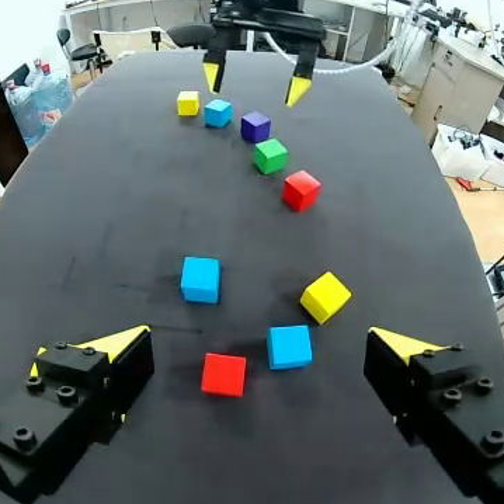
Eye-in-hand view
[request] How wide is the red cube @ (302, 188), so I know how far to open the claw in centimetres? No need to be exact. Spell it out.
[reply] Four centimetres.
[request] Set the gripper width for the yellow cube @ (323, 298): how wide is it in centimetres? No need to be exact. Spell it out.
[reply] Four centimetres.
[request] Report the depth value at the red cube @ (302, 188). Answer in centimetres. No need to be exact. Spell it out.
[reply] Thirty-two centimetres.
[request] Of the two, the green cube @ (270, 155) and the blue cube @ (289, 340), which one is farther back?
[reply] The green cube.
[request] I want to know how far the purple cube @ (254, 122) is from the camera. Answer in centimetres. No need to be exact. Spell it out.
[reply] Forty centimetres.
